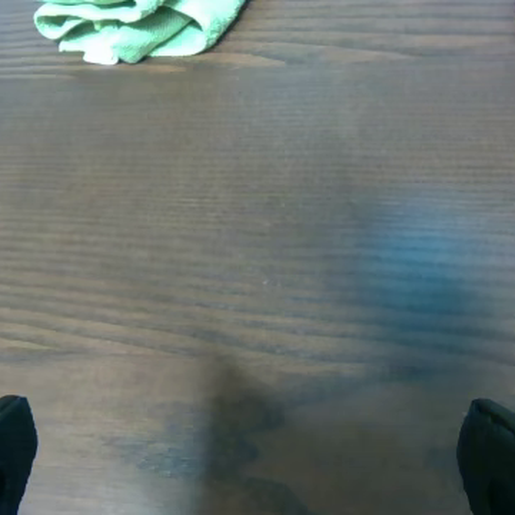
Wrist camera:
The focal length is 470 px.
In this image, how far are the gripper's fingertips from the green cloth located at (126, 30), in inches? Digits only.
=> 10.4
